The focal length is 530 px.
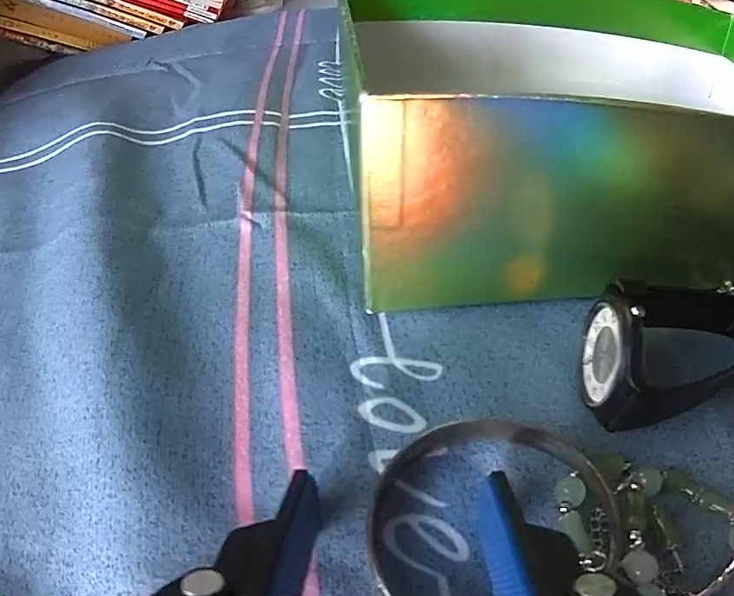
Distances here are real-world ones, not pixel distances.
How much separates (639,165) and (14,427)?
20.5 centimetres

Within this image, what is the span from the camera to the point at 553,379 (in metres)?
0.150

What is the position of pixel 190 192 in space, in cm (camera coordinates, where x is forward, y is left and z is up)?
(22.7, 7.9, 4.8)

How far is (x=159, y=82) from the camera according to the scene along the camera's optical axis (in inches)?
13.19

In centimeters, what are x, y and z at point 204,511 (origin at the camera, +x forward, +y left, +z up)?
(12.2, 4.2, -5.3)

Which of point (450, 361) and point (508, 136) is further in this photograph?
point (450, 361)

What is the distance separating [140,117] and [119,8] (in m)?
0.190

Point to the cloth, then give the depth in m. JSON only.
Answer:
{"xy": [51, 365], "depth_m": 0.159}

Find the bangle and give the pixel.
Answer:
[378,535]

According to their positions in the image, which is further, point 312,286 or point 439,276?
point 312,286

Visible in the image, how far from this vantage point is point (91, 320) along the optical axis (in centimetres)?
17.1

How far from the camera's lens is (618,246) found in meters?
0.153

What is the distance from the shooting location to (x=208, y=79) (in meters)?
0.325

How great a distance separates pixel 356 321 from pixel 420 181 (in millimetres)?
54

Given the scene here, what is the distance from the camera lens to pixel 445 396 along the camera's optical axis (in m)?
0.147

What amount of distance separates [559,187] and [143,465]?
5.36 inches

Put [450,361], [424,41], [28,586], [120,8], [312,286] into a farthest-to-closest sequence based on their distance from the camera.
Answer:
1. [120,8]
2. [424,41]
3. [312,286]
4. [450,361]
5. [28,586]

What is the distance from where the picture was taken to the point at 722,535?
0.109m

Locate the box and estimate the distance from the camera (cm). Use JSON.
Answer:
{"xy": [613, 210], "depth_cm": 14.2}

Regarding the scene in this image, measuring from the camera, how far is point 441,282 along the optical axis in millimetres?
160
